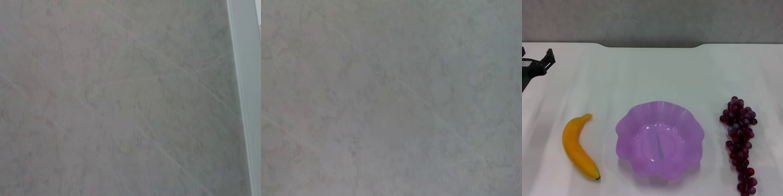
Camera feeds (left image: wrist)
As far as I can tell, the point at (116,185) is 480 millimetres from the camera.
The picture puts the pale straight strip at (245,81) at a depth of 543 millimetres.
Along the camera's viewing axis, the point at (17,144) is 483 millimetres out.
